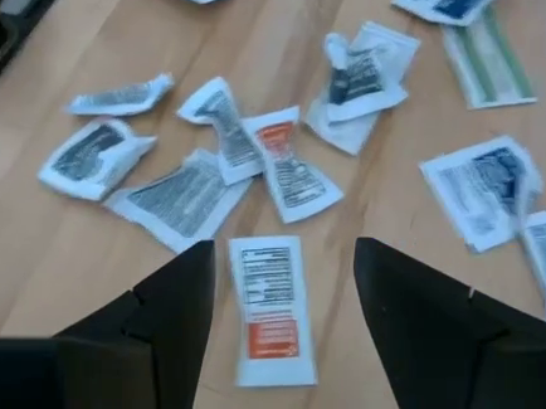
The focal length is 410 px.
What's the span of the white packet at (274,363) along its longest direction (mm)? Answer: 63 mm
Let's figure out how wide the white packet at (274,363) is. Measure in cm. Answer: 2.8 cm
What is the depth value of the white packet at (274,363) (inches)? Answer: 6.7 in
